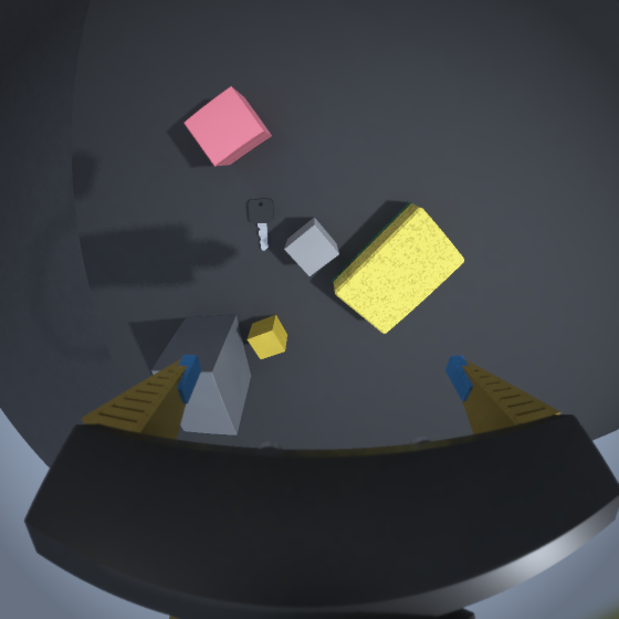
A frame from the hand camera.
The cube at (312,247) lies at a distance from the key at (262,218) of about 56 millimetres.
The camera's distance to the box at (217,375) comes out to 228 millimetres.
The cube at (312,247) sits 226 millimetres from the camera.
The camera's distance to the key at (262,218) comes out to 242 millimetres.
